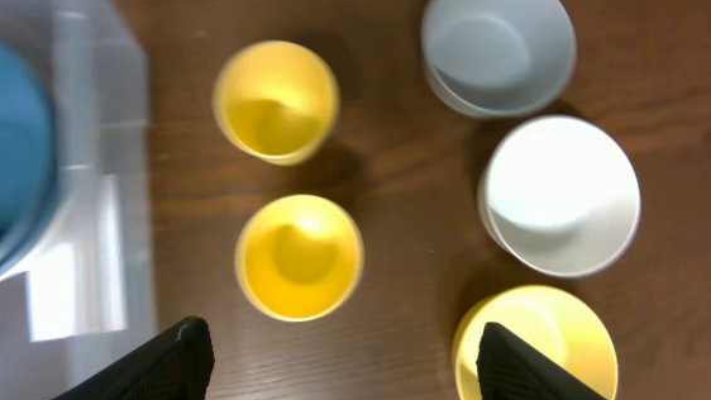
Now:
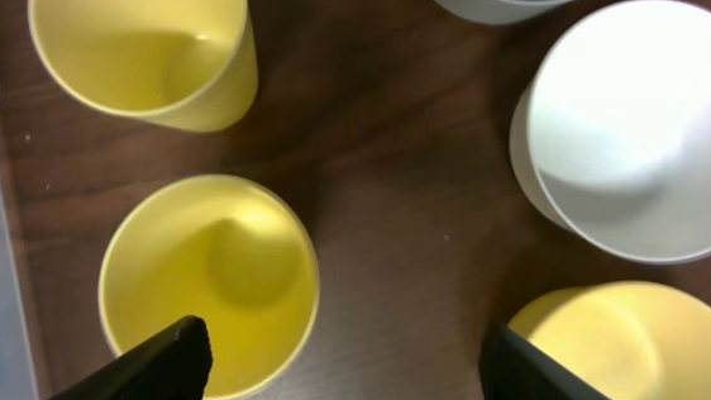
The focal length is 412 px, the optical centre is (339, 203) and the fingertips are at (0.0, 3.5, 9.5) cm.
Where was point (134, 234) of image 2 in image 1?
[256, 229]
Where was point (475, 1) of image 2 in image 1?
[460, 104]
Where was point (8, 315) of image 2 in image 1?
[139, 271]
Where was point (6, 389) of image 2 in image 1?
[134, 320]
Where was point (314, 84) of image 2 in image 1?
[359, 142]
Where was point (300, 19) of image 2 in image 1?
[353, 99]
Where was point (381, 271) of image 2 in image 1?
[387, 269]
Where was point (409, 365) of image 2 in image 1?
[398, 334]
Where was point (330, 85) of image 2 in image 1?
[368, 144]
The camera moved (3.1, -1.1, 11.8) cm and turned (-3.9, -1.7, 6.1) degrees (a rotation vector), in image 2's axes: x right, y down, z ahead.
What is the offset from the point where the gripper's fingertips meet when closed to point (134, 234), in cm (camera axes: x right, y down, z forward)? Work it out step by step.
Same point in image 1: (256, 229)
Lens distortion: small
Without the rotation = (256, 229) rotated by (3.9, 1.7, -6.1) degrees = (271, 209)
Shift in x = 271 - 134 = 137 px
Pixels from centre = 271 - 339 = -68 px
Depth = (focal length * move right - pixels from centre * move ahead) / shift = (412 * 3.1 - (-68) * 11.8) / 137 = (1277.2 - (-802.4)) / 137 = 2079.6 / 137 = 15.2 cm
Right of the camera = (x - centre x) * depth / focal length = (134 - 339) * 15.2 / 412 = -7.6 cm
Down from the camera = (y - centre y) * depth / focal length = (234 - 203) * 15.2 / 412 = 1.1 cm
Offset = (right, down, depth) - fingertips = (-7.6, 1.1, 15.2) - (0.0, 3.5, 9.5) = (-7.6, -2.4, 5.7) cm
Would closing now pinch that exact spot? no
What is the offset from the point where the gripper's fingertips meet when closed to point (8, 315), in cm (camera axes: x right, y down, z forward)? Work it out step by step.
Same point in image 1: (139, 271)
Lens distortion: small
Without the rotation = (139, 271) rotated by (3.9, 1.7, -6.1) degrees = (162, 261)
Shift in x = 162 - 8 = 154 px
Pixels from centre = 162 - 339 = -177 px
Depth = (focal length * move right - pixels from centre * move ahead) / shift = (412 * 3.1 - (-177) * 11.8) / 154 = (1277.2 - (-2088.6)) / 154 = 3365.8 / 154 = 21.9 cm
Right of the camera ~ -17.8 cm
Down from the camera ~ 6.1 cm
Offset = (right, down, depth) - fingertips = (-17.8, 6.1, 21.9) - (0.0, 3.5, 9.5) = (-17.8, 2.6, 12.4) cm
Would closing now pinch that exact spot? no
